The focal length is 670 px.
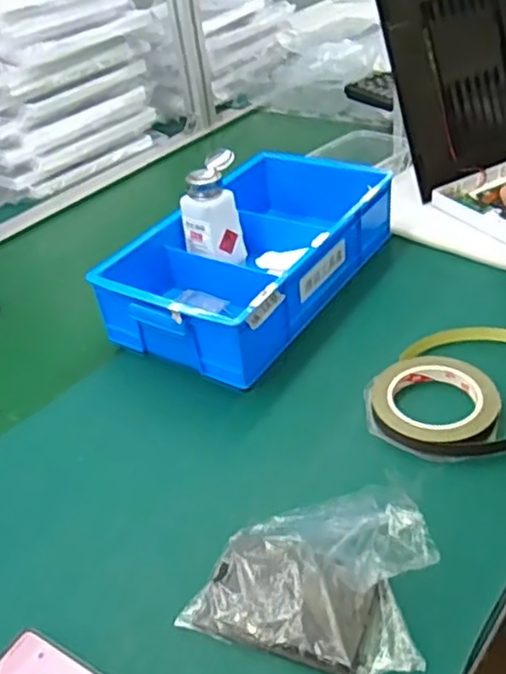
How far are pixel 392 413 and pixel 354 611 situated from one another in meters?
0.190

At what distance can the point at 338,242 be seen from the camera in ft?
2.434

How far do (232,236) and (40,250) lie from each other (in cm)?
39.8

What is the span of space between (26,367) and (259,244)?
306mm

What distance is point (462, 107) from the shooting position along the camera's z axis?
887 mm

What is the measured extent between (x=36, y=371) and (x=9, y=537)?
236mm

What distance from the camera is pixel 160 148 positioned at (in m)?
1.216

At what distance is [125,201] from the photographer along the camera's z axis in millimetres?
1113

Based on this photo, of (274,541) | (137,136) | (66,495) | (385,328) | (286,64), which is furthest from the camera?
(286,64)

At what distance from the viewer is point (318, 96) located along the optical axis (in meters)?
1.209

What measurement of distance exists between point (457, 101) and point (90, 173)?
60.7cm

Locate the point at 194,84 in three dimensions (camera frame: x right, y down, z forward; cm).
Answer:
(-10.5, -44.9, 120.4)

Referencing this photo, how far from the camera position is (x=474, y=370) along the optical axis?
0.609 m

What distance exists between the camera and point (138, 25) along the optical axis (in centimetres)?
117.2

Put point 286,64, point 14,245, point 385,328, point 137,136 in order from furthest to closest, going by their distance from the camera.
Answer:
1. point 286,64
2. point 137,136
3. point 14,245
4. point 385,328

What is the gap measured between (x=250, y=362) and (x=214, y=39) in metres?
0.816

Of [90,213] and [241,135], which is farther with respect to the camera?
[241,135]

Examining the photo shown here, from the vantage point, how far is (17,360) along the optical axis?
75.8 cm

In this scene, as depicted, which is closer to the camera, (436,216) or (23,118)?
(436,216)

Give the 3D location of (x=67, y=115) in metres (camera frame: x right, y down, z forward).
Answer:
(-0.304, -0.364, 1.112)

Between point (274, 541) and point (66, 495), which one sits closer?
point (274, 541)

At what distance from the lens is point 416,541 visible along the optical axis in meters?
0.404

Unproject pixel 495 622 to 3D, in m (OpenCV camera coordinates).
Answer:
(0.165, 0.195, 0.450)
